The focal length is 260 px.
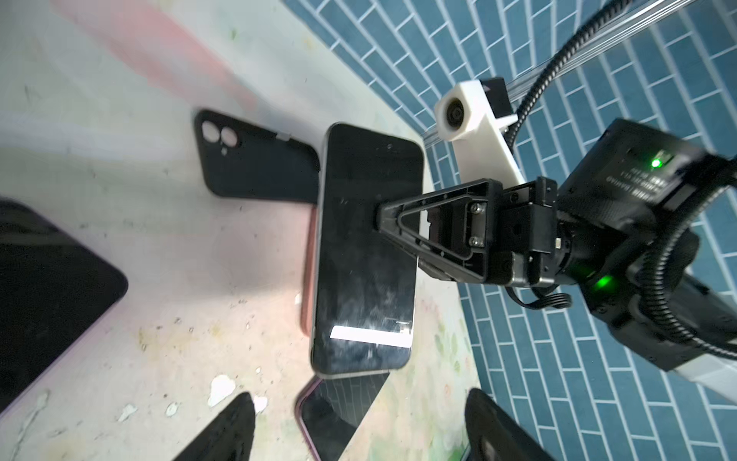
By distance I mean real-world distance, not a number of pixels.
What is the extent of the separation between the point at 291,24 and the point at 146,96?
0.278 m

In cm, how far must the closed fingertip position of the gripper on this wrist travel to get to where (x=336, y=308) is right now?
5.9

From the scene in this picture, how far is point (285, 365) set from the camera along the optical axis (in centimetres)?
24.2

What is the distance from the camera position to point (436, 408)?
452mm

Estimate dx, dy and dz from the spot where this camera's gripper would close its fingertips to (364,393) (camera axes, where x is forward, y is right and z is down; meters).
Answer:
(0.211, 0.008, 0.105)

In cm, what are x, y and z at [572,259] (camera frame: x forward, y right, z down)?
(17.7, 14.7, 0.5)

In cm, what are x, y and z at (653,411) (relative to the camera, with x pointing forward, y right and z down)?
(53.0, 61.1, 30.4)

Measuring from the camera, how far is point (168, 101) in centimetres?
21.5

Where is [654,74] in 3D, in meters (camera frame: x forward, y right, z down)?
(0.539, 0.614, -0.345)

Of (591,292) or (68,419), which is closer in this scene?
(68,419)

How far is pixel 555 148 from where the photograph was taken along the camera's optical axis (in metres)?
0.636

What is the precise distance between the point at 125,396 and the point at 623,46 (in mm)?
971

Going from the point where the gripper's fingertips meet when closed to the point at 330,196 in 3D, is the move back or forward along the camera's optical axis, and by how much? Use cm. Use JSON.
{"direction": "forward", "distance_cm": 5.5}

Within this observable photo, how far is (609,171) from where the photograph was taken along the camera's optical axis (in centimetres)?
16.5

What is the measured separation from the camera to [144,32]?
21.5 cm

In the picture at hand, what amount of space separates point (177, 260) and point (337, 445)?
0.725 feet

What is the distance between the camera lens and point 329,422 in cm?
26.0

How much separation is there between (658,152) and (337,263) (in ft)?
0.638

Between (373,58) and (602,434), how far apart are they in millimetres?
913

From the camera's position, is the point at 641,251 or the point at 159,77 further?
the point at 159,77

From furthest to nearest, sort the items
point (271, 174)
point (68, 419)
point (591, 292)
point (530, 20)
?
1. point (530, 20)
2. point (271, 174)
3. point (591, 292)
4. point (68, 419)

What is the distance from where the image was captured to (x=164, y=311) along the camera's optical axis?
0.591 feet

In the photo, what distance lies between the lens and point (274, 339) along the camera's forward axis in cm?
24.0

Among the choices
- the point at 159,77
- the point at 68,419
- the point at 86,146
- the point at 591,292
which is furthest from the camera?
the point at 159,77

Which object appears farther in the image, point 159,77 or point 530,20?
point 530,20

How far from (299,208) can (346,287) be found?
0.179 meters

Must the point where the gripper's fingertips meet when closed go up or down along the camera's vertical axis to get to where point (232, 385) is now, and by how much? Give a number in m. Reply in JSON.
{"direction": "down", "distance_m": 0.047}
